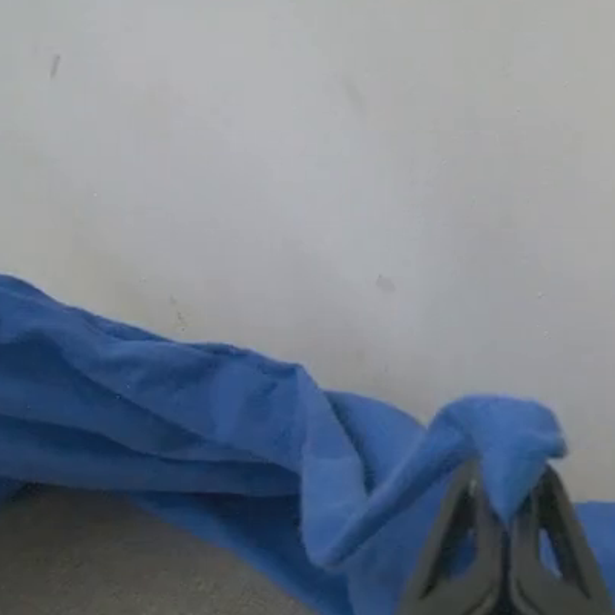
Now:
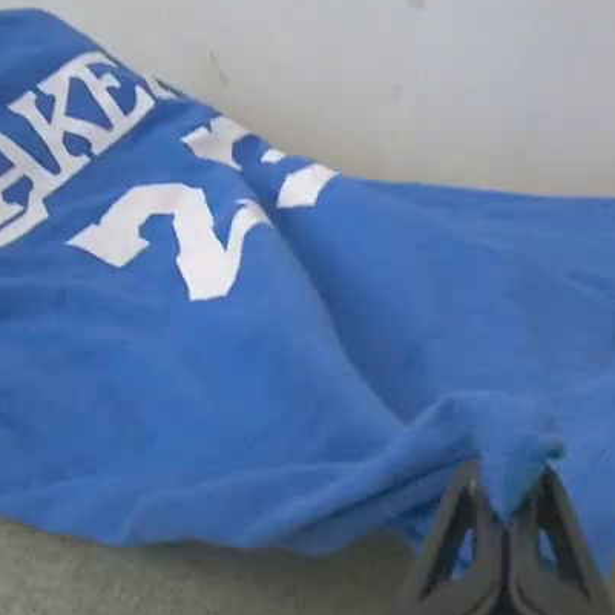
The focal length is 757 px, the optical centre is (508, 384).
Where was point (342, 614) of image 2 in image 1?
out of view
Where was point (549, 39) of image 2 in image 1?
[517, 341]
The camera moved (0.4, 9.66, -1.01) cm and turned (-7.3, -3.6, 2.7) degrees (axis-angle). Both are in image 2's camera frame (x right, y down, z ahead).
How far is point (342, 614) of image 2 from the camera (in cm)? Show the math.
Same point in image 1: out of view, so can't triangulate
Depth ~ 18.8 cm
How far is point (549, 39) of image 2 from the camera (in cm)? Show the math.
Same point in image 1: (517, 341)
Lens distortion: small
Without the rotation = (517, 341) rotated by (7.3, 3.6, -2.7) degrees = (561, 241)
Shift in y = 241 - 39 = 202 px
Pixels from centre = 241 - 384 = -143 px
Depth = (focal length * move down - pixels from centre * move ahead) / shift = (757 * 9.66 - (-143) * (-1.01)) / 202 = (7312.62 - 144.43) / 202 = 7168.19 / 202 = 35.5 cm
